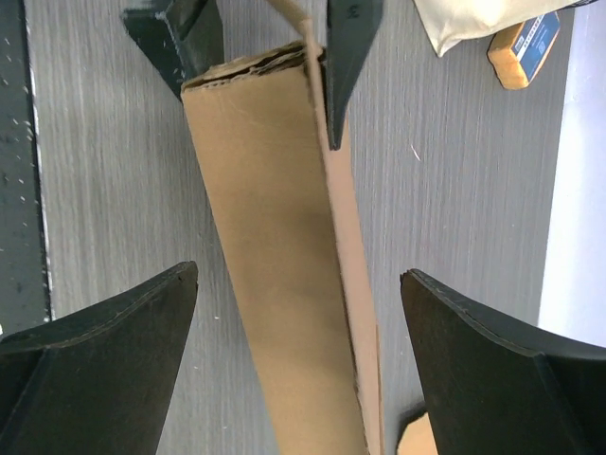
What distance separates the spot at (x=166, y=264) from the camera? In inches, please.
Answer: 12.5 inches
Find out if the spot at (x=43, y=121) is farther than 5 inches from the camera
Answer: yes
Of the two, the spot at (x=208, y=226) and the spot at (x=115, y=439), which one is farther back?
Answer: the spot at (x=208, y=226)
